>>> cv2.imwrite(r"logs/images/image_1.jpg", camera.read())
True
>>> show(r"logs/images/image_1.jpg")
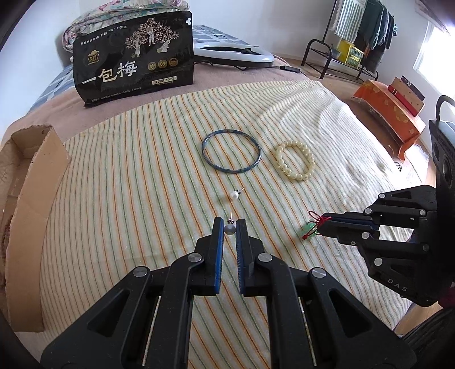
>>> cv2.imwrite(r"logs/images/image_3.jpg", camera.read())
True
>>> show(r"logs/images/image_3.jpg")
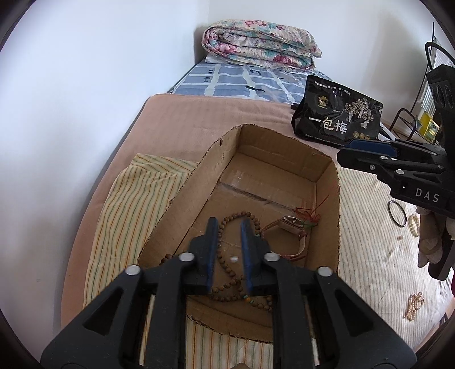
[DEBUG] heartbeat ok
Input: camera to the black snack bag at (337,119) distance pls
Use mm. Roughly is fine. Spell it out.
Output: Three hundred thirty-four millimetres
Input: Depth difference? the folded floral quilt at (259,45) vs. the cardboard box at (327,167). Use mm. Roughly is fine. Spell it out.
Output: Five hundred forty-nine millimetres
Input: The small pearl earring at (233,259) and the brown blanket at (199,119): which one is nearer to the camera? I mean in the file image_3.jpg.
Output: The small pearl earring
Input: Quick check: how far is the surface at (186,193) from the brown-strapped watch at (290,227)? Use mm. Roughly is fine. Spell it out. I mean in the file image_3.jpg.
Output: One hundred thirty-one millimetres
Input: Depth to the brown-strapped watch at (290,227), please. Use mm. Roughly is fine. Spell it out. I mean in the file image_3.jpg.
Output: Two hundred three millimetres
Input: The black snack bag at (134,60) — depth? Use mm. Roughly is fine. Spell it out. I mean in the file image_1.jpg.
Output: Two hundred twenty-three millimetres
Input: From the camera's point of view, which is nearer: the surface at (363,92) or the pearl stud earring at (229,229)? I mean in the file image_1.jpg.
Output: The pearl stud earring at (229,229)
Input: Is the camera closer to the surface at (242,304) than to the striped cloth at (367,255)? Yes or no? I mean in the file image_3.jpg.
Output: Yes
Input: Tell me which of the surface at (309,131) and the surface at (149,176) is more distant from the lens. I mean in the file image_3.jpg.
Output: The surface at (309,131)
